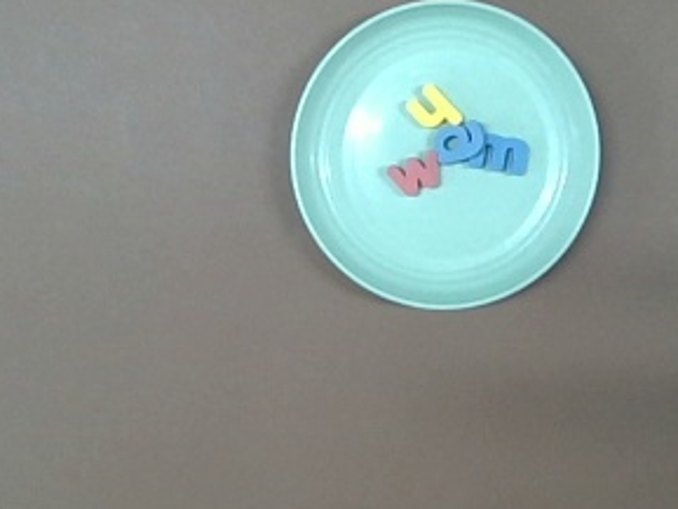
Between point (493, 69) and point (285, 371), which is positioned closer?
point (493, 69)

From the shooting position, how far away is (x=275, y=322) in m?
0.63

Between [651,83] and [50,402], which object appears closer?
[651,83]

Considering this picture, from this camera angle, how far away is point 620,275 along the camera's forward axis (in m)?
0.61

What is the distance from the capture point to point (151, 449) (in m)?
0.65

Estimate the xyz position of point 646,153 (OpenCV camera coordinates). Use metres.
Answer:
(0.207, -0.068, 0.604)

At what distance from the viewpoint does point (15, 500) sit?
0.66 metres

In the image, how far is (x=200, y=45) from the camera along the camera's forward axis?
61.6cm

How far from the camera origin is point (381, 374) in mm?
631

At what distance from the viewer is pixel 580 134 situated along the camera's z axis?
23.04 inches

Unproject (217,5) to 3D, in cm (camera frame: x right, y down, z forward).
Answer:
(-8.1, -16.6, 61.3)

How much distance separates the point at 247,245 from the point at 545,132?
21.5 cm

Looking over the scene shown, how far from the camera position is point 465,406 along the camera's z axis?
629 millimetres

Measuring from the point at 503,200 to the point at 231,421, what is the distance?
24.3 cm

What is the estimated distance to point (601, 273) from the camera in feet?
2.01

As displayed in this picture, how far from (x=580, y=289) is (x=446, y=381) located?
111 millimetres

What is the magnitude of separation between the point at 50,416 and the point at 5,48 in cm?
25.7

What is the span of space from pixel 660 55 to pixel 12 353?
1.605 ft

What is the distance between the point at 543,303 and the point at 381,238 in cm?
12.0

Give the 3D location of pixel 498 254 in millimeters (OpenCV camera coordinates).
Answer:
(107, 0, 606)
